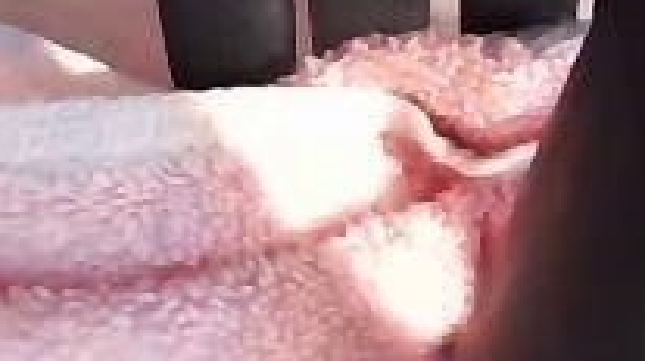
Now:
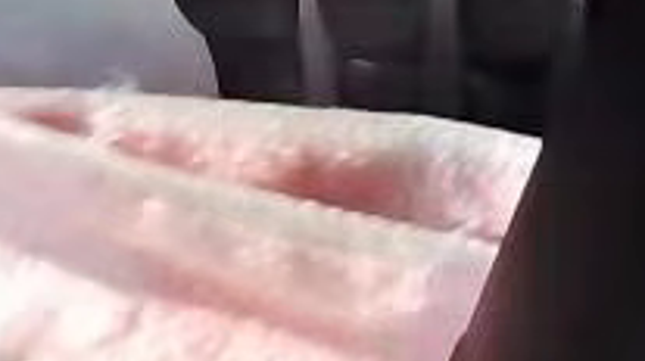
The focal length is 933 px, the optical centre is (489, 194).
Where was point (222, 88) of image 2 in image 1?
moved
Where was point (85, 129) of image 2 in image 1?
moved
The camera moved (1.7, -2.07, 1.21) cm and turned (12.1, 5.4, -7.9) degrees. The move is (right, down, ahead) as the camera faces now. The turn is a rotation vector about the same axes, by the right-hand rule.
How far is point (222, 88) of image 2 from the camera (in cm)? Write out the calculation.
Same point in image 1: it moved, so can't triangulate
Depth by eye ≈ 5.2 cm
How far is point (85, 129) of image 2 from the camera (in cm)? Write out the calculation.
Same point in image 1: it moved, so can't triangulate
Depth by eye ≈ 4.8 cm
